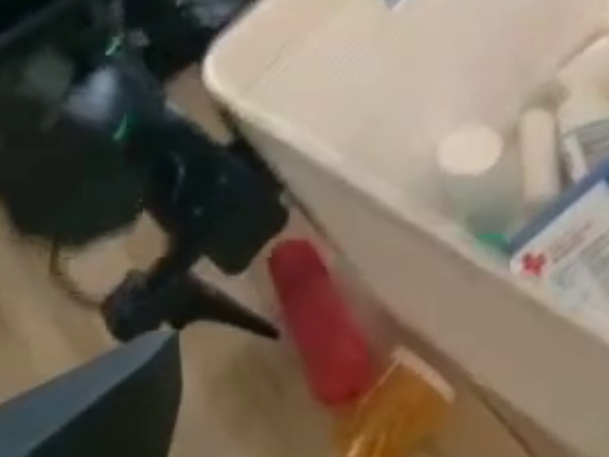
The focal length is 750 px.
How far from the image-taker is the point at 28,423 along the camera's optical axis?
0.078 meters

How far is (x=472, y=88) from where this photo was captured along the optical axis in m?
0.469

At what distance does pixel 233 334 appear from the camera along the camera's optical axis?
1.672ft

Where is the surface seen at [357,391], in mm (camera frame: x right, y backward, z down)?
(31, -426, 93)

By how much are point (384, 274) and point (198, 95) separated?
1.057ft

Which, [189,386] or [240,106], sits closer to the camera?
[240,106]

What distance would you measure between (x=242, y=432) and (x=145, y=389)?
0.385 metres

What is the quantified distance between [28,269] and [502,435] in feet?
1.276

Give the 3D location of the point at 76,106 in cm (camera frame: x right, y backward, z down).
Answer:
(-9.1, -32.1, -5.0)

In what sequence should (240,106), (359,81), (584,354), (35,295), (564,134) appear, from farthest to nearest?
(35,295) > (564,134) > (359,81) > (240,106) > (584,354)

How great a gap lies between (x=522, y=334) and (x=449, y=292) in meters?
0.052

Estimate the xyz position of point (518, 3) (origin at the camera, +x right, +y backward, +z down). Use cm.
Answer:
(13.4, -45.9, -14.1)

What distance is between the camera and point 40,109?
1.038 feet

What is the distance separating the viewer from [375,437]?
0.407 metres

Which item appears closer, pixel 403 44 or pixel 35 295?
pixel 403 44

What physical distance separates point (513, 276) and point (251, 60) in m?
0.171

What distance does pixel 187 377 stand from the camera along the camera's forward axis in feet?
1.646

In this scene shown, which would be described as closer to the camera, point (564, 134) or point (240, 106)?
point (240, 106)

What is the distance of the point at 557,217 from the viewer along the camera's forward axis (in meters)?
0.398

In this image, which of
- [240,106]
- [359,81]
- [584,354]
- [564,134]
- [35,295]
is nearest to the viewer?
[584,354]

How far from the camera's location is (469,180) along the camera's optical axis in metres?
0.460

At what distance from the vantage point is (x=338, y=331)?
44.4cm

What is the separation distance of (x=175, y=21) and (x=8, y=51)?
1.125 ft
